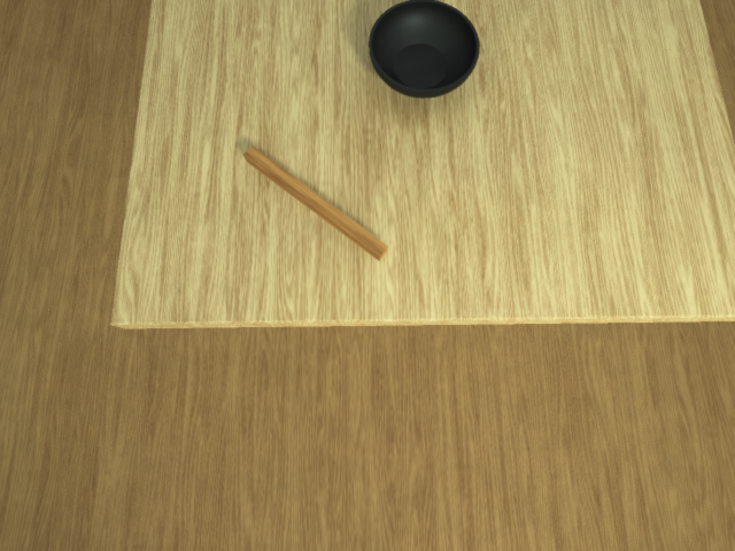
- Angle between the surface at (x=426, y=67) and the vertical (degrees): 90 deg
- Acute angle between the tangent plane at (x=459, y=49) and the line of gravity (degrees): 47 deg
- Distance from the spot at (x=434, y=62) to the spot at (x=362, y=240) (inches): 8.4 inches
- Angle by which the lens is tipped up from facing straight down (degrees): 15 deg
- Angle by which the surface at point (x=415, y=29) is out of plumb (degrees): 51 deg
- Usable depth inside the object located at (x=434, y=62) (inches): 1.2 inches
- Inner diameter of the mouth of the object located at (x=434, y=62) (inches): 4.0 inches
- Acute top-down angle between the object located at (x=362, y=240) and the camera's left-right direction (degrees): 38 deg
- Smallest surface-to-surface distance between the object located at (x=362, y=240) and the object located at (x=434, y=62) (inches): 5.0 inches
